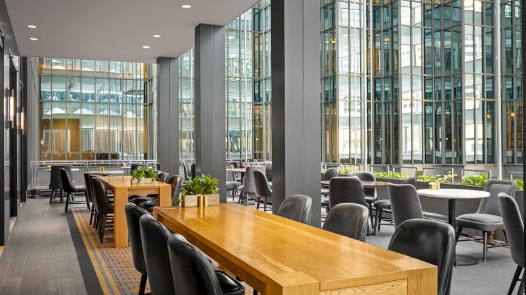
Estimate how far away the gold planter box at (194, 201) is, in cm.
428.9
